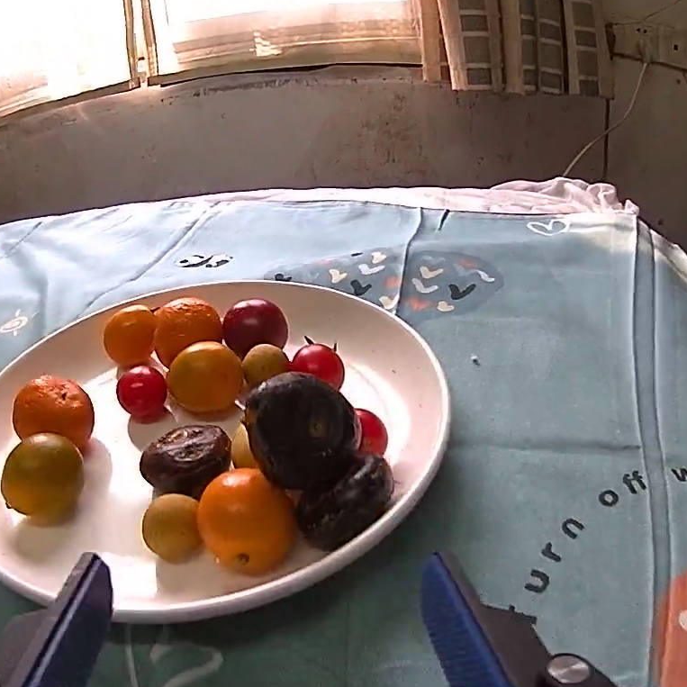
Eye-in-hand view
### Could you check if the red tomato near (x=140, y=386) is to the left or right of the white plate near (x=395, y=374) in this image?
Left.

### How far should the red tomato near (x=140, y=386) move left/right, up/down and forward/back, in the camera's frame, to reach where the dark passion fruit near (x=305, y=435) is?
Right by 8.3 centimeters; down by 2.3 centimeters; back by 9.3 centimeters.

### depth check: moving the white plate near (x=395, y=374) to the dark passion fruit near (x=305, y=435), does it go closer to the camera or farther from it?
Closer.

### is a 2 centimeters opening between the fingers wide enough for the dark passion fruit near (x=305, y=435)?
No.

